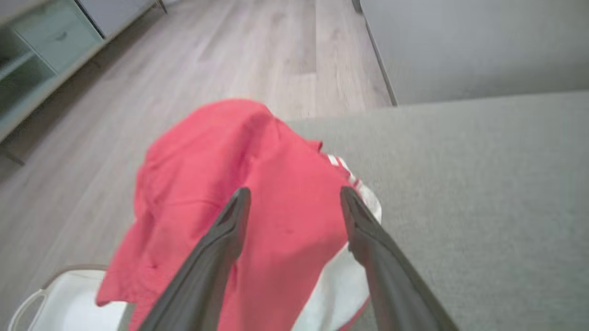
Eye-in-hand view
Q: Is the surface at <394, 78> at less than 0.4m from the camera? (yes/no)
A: no
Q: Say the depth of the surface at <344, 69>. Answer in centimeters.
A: About 112.1cm.
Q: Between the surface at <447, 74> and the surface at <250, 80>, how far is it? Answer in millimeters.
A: Around 1050mm.
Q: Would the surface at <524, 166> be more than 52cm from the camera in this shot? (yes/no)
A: no
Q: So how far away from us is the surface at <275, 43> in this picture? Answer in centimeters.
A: About 151.1cm from the camera.
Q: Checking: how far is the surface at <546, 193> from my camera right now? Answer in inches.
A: Roughly 7.6in from the viewpoint.
